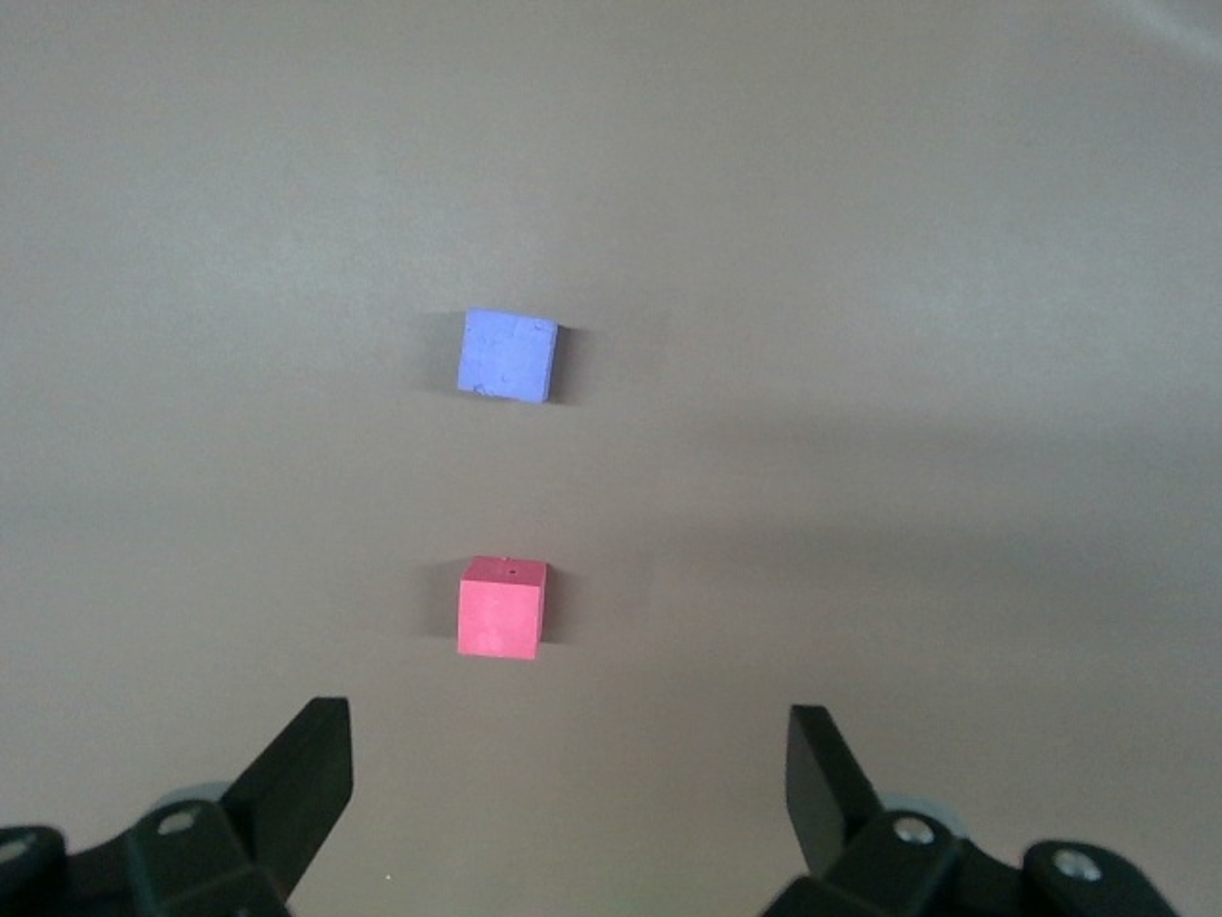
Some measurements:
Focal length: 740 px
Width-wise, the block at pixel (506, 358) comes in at 6.3 centimetres.
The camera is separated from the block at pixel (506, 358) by 52.4 centimetres.
